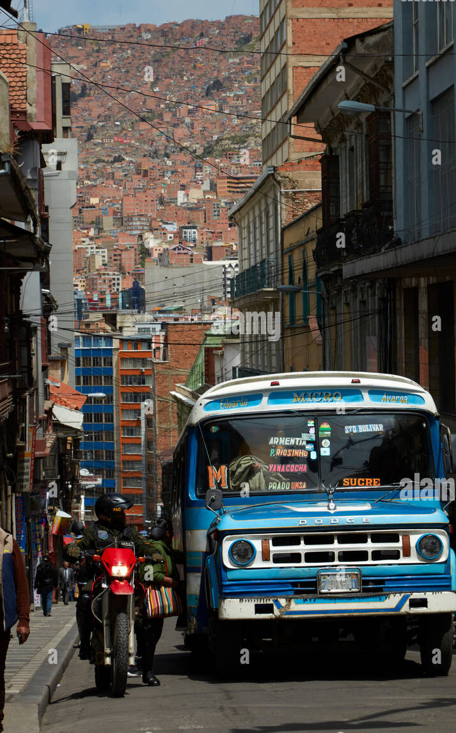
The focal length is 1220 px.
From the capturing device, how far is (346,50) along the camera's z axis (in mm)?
29105

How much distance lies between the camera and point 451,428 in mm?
22533

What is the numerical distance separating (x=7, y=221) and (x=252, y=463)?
15756 mm

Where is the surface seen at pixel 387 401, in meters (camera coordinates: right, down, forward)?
(1.41, 0.31, 10.77)

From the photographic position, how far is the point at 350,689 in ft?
29.5

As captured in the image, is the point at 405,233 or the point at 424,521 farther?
the point at 405,233

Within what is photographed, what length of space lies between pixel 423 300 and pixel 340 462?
15195mm

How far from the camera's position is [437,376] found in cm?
2462

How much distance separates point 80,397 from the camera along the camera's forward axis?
198 ft

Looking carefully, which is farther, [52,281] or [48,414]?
[52,281]

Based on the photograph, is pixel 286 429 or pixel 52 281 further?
pixel 52 281

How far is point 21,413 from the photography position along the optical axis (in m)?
33.1

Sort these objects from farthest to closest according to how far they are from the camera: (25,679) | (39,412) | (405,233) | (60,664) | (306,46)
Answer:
(306,46) → (39,412) → (405,233) → (60,664) → (25,679)

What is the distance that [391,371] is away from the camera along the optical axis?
28.4 meters

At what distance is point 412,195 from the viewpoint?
1057 inches

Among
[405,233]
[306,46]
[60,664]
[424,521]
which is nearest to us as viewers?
[424,521]

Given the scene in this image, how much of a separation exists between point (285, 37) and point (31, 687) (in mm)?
47978

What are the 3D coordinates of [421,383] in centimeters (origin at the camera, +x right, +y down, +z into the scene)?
(409, 36, 2567)

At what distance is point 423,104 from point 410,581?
16911 millimetres

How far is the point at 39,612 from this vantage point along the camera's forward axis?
31374 mm

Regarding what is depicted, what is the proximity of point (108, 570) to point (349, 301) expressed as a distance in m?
25.2

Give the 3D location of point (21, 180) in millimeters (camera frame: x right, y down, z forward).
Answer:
(-3637, -3266, 21476)

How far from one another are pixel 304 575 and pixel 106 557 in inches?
61.2
